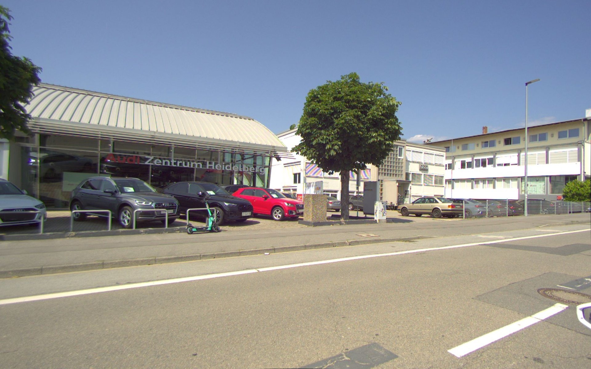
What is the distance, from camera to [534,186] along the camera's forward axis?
43.8 metres

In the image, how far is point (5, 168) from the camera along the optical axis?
13.3 metres

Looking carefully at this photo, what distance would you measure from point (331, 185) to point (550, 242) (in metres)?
26.5

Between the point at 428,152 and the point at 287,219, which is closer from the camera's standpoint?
the point at 287,219

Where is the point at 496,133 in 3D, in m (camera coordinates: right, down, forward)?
(32.54, -8.37, 49.62)

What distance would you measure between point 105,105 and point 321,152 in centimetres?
1398

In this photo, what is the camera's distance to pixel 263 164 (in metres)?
19.8

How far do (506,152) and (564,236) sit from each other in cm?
4310

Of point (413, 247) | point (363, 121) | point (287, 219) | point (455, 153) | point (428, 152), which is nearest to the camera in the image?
point (413, 247)

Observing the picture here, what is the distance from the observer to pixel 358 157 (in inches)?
574

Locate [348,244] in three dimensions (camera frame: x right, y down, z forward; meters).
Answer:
(1.59, 1.73, 9.39)

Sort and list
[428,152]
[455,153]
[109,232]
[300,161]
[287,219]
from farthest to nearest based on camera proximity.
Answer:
1. [455,153]
2. [428,152]
3. [300,161]
4. [287,219]
5. [109,232]

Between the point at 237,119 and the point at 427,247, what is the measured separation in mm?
18945

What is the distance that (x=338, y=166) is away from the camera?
1435cm

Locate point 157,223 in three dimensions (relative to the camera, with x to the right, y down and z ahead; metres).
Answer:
(-5.03, 1.28, 10.90)

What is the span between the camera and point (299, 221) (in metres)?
13.5

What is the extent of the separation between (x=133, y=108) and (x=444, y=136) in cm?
5221

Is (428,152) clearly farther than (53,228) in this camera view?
Yes

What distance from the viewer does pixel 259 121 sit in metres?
25.4

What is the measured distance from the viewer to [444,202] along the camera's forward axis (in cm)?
2012

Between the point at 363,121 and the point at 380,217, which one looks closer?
the point at 363,121

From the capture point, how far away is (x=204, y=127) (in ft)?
64.9

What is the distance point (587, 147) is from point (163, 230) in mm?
54050
